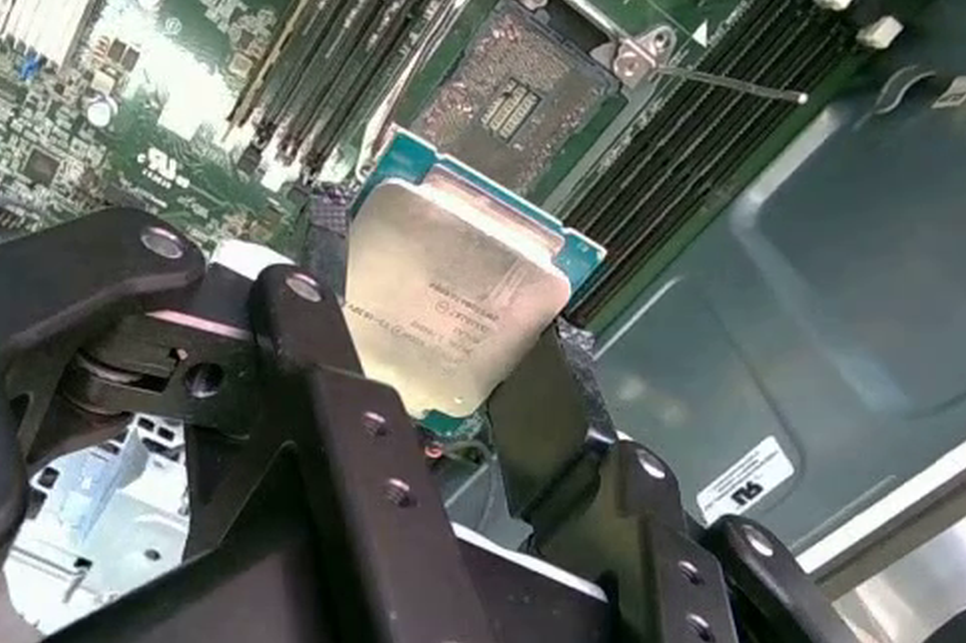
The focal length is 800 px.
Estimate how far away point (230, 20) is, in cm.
26.4
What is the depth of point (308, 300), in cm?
10.9
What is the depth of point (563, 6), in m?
0.257
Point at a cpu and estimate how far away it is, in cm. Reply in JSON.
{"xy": [452, 296], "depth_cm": 14.5}
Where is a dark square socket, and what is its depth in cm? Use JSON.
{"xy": [537, 74], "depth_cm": 26.9}
